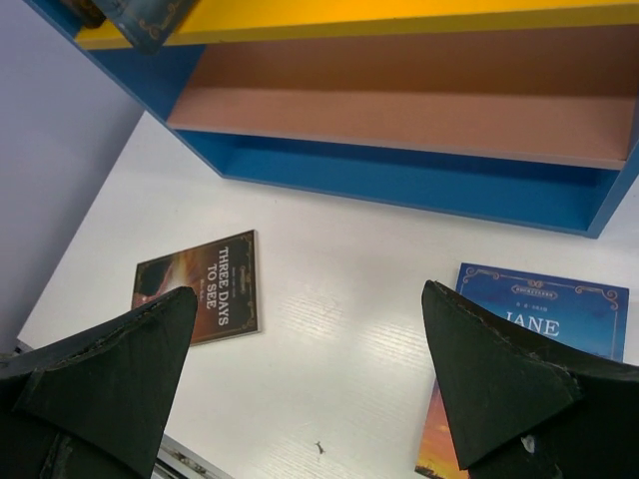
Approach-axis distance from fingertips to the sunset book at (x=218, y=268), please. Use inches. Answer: 9.4
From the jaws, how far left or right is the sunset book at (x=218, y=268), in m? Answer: 0.135 left
